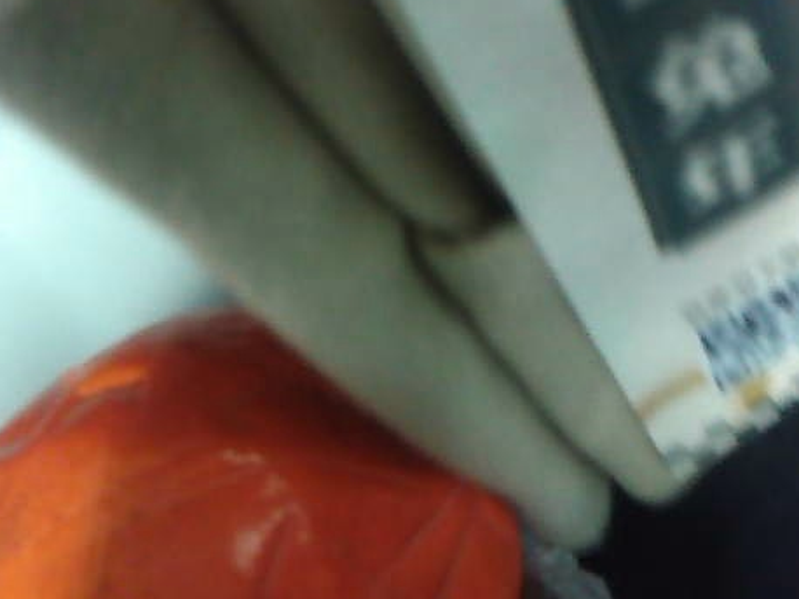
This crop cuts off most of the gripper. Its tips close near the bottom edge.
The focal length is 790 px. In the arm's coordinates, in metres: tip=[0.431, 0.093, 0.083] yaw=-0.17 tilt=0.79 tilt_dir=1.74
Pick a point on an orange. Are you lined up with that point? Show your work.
Orange: at (225, 543)
Going straight down, the gripper lands at: (228, 585)
Offset right in the image ≈ 0.009 m
Offset up in the image ≈ 0.009 m
Image right, in the arm's axes = (cos(yaw), sin(yaw)) = (cos(-0.17), sin(-0.17)) = (0.986, -0.169)
Image up, in the arm's axes = (-sin(yaw), cos(yaw)) = (0.169, 0.986)
Move = offset right × image right + offset up × image up = 0.009 × (0.986, -0.169) + 0.009 × (0.169, 0.986) = (0.010, 0.007) m
Target = tip + move = (0.431, 0.093) + (0.010, 0.007) = (0.441, 0.100) m
Length of the move = √(0.010² + 0.007²) = 0.012 m
Lined up (within 0.02 m)? 0.012 < 0.02, so yes
